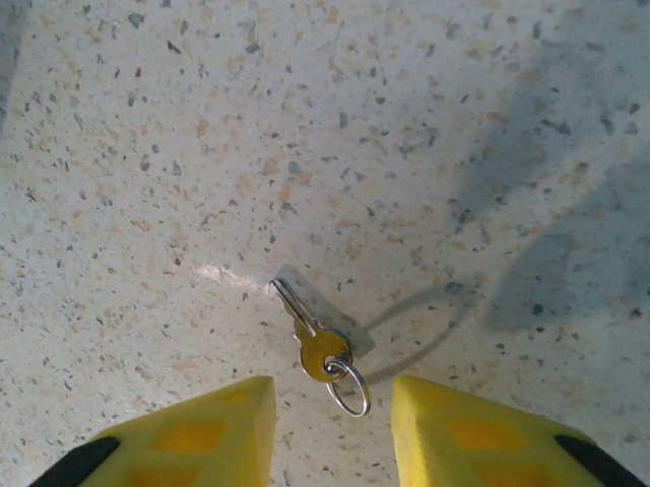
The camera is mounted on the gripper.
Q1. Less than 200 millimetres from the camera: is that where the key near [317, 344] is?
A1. yep

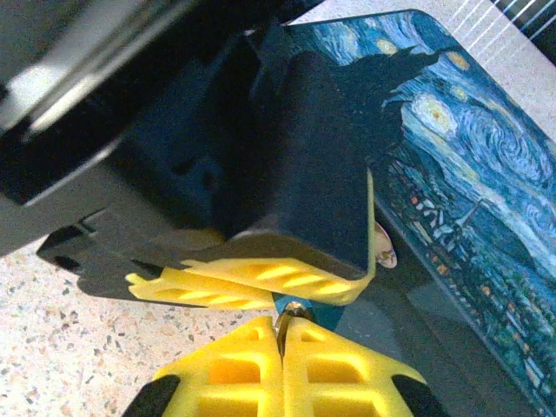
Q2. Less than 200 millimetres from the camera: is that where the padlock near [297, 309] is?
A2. yep

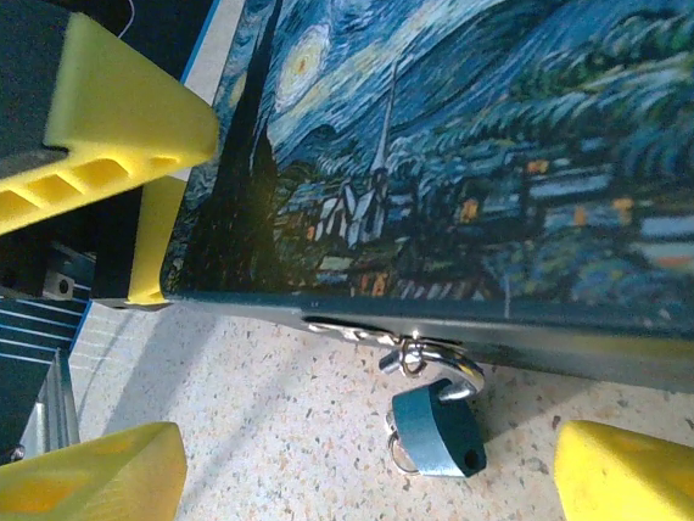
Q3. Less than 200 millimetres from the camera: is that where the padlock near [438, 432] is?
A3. yep

